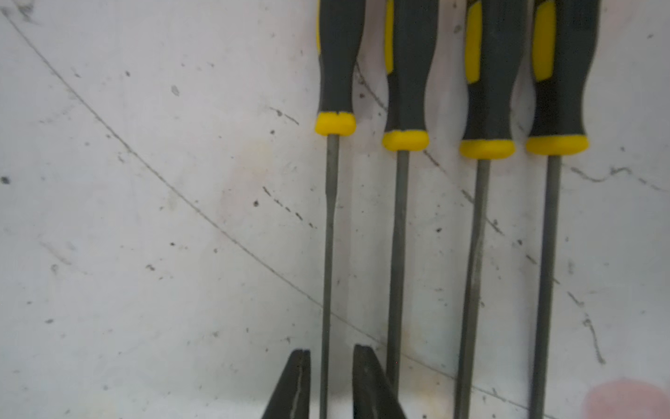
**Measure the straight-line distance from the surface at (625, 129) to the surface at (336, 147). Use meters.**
0.108

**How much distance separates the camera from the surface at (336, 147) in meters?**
0.102

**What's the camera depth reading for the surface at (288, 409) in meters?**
0.073

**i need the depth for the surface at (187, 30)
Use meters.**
0.102

